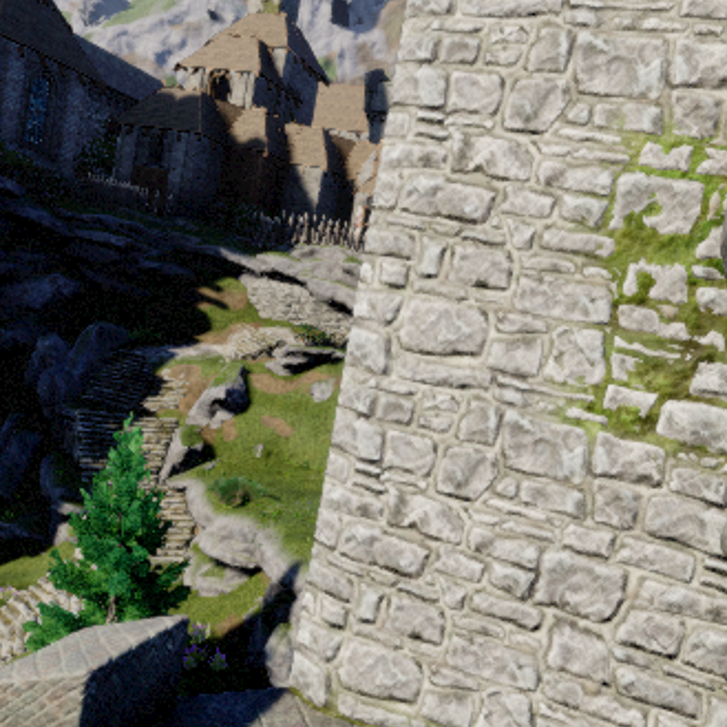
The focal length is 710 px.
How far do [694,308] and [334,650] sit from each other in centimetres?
504

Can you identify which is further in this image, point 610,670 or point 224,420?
point 224,420

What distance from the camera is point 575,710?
6551mm

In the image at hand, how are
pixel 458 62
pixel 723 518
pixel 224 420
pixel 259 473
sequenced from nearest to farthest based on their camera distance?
pixel 723 518, pixel 458 62, pixel 259 473, pixel 224 420

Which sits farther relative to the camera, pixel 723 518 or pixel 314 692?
pixel 314 692

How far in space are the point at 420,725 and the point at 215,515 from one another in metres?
19.2

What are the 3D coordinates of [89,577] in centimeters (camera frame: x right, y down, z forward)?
(-663, 531, 1846)

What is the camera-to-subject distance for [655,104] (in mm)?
6192

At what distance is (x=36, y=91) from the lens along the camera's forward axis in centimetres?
4045

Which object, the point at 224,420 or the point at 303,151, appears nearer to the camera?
the point at 224,420

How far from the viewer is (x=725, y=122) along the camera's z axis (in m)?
5.95

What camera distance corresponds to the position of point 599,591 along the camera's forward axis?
6443 mm

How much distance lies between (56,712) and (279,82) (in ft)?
179

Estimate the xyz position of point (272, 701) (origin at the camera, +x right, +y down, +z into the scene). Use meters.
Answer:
(-0.92, 3.62, 7.72)

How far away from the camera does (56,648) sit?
23.4 feet

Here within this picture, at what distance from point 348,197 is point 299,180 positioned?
3.83 meters

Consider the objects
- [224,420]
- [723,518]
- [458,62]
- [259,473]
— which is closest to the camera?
[723,518]

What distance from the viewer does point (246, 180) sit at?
49414mm

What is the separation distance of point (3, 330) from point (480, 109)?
118 ft

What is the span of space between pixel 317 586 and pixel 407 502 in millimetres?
1474

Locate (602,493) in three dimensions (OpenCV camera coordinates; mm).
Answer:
(2268, 1230, 6425)

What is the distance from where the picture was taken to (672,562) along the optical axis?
6175 millimetres

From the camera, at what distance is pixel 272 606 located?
1987 centimetres
